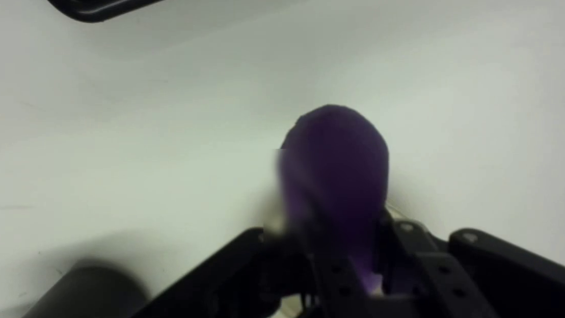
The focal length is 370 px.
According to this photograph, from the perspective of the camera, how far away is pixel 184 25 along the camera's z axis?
29.8 centimetres

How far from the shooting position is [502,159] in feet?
1.079

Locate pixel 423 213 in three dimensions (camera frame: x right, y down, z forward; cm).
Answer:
(12.9, 5.1, 34.8)

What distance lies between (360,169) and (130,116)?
0.811ft

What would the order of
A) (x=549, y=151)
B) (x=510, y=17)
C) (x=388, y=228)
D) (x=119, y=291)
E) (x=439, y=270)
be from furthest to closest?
(x=119, y=291), (x=549, y=151), (x=510, y=17), (x=388, y=228), (x=439, y=270)

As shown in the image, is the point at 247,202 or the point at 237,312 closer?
the point at 237,312

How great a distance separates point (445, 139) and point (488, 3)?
0.107 m

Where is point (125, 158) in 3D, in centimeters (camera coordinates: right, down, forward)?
(-14.5, 0.0, 33.8)

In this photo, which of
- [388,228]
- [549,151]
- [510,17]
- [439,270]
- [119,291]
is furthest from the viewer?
[119,291]

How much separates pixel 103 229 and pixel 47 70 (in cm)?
15.6

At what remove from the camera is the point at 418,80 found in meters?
0.308

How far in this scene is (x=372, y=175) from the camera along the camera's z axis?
0.144 metres

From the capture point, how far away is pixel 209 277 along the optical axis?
100 mm

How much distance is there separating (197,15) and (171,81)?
0.189 ft

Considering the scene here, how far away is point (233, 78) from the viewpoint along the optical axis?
1.018ft

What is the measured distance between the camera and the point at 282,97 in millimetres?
314

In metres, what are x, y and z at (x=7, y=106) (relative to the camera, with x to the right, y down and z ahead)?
(-0.245, -0.047, 0.324)

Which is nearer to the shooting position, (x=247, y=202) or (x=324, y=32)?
(x=324, y=32)

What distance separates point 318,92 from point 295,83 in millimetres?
20

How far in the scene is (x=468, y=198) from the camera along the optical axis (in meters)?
0.342

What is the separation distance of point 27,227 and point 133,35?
227 mm

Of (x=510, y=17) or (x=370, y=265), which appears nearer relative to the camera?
(x=370, y=265)

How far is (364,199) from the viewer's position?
5.55 inches
